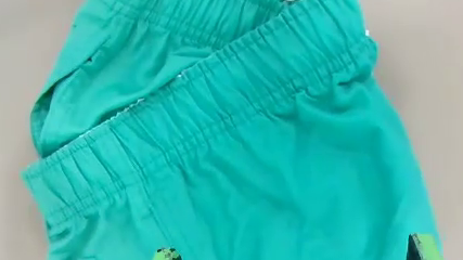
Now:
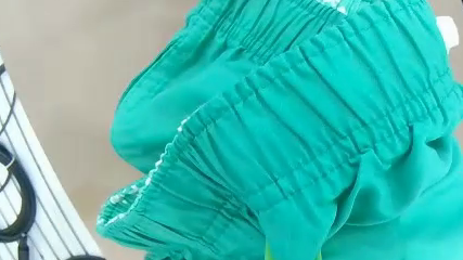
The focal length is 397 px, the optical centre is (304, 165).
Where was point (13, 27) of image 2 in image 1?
out of view
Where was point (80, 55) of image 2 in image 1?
out of view
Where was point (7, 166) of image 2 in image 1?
out of view
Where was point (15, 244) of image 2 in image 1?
out of view
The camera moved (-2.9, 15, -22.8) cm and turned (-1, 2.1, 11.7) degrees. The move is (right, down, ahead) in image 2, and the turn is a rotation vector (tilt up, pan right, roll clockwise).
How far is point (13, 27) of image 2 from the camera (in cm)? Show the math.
Same point in image 1: out of view, so can't triangulate
Depth ≈ 37.1 cm
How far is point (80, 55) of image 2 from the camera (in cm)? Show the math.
Same point in image 1: out of view, so can't triangulate
Depth ≈ 40.5 cm
